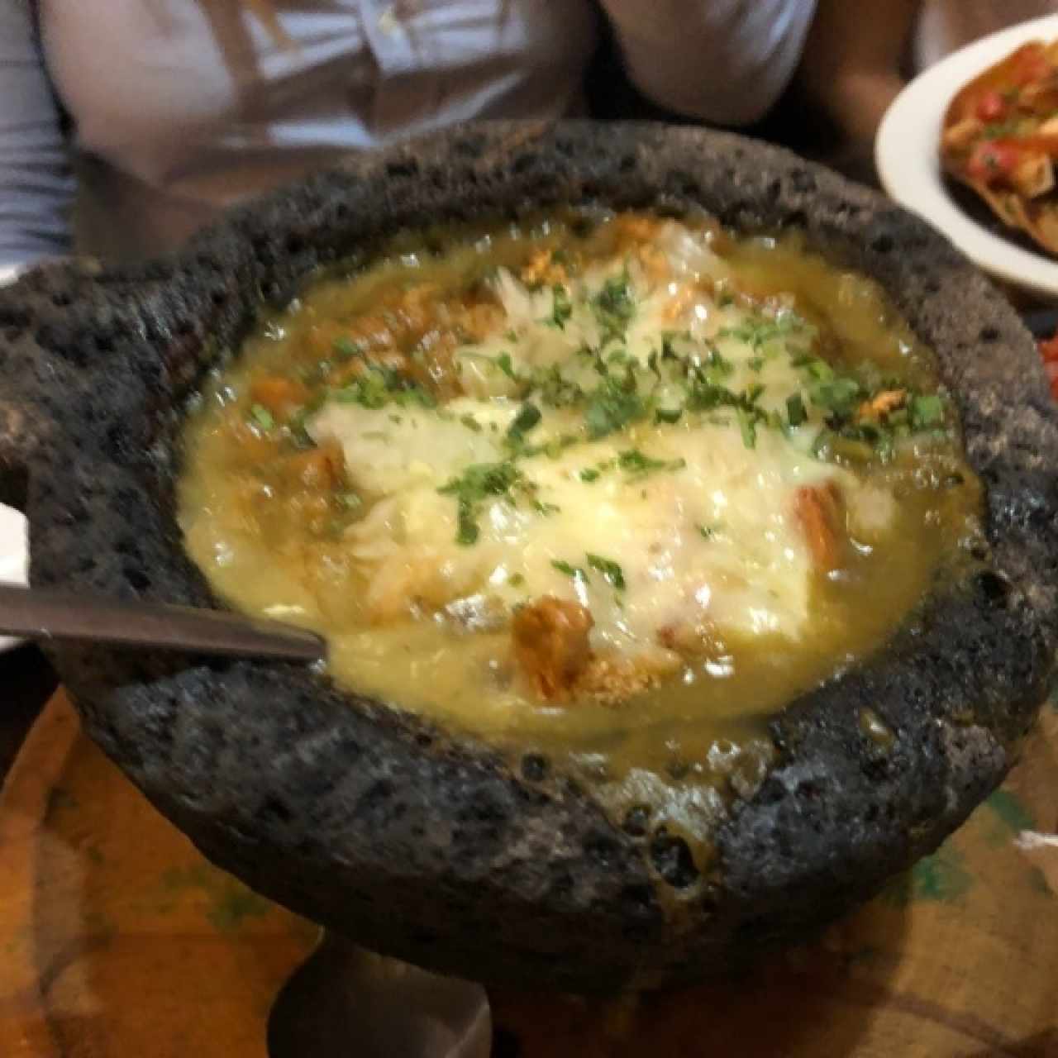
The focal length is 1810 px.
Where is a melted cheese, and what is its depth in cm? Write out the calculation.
Location: (615, 517)
Endpoints: (352, 483), (847, 474)
Apparent size = √((847 − 352)² + (483 − 474)²) = 495 px
Physical size ≈ 9.5 cm
Depth = focal length × physical size / apparent size = 1810 × 9.5 / 495 = 34.7 cm
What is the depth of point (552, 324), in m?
0.396
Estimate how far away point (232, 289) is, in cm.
38.5
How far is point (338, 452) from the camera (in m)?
0.364
